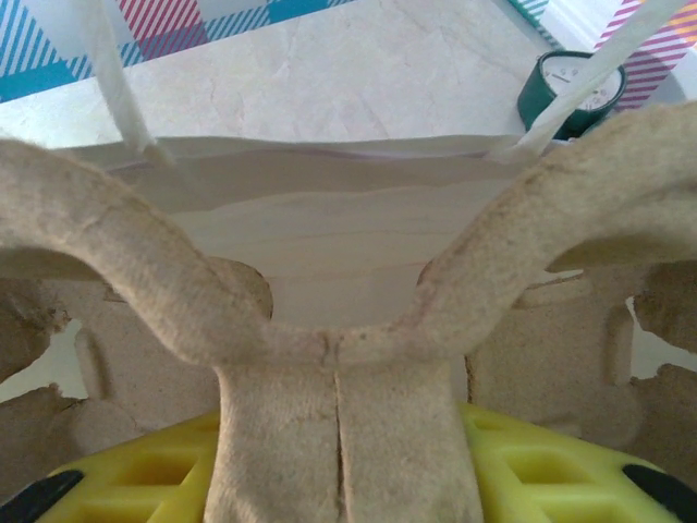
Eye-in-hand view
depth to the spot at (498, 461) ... 6.6 centimeters
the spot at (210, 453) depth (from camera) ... 6.8 centimeters
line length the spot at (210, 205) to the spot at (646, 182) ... 27.3 centimeters
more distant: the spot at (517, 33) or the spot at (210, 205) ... the spot at (517, 33)
